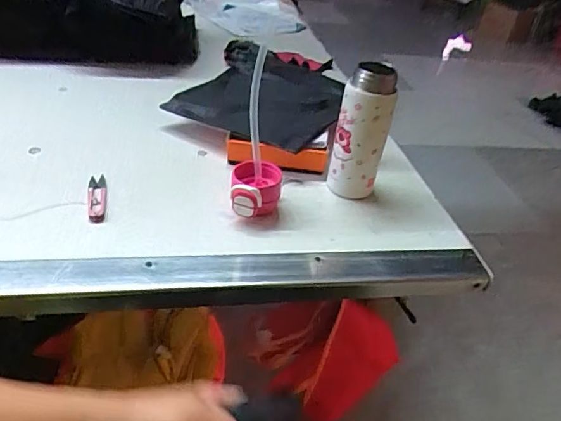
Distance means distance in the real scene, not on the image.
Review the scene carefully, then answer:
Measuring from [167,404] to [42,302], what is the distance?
0.236 m

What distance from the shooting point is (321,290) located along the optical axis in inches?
22.21

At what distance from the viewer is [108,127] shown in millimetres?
828

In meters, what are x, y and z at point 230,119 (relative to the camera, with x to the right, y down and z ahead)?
(-0.079, -0.142, 0.742)

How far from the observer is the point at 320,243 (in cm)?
60.0

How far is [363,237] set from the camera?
0.625m

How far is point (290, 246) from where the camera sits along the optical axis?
1.934ft

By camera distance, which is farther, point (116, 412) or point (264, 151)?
point (264, 151)

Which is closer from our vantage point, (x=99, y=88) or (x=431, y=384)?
(x=99, y=88)

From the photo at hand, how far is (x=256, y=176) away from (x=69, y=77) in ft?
1.543

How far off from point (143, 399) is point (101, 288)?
0.201 metres

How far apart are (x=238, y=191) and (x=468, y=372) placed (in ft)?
3.990

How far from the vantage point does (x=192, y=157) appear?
29.11 inches

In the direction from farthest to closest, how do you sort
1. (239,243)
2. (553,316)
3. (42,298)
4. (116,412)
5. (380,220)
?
(553,316), (380,220), (239,243), (42,298), (116,412)

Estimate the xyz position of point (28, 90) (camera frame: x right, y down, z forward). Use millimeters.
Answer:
(-474, -226, 892)

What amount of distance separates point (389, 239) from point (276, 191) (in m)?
0.163

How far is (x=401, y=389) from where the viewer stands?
1.408m

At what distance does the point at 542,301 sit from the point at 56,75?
1.939 m

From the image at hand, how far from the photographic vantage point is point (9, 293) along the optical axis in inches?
19.30

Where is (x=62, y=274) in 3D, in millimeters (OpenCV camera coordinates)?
(-238, 70, 517)

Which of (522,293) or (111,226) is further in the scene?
(522,293)

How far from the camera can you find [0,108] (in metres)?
0.906

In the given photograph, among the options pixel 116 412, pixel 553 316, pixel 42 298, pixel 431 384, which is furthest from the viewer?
pixel 553 316
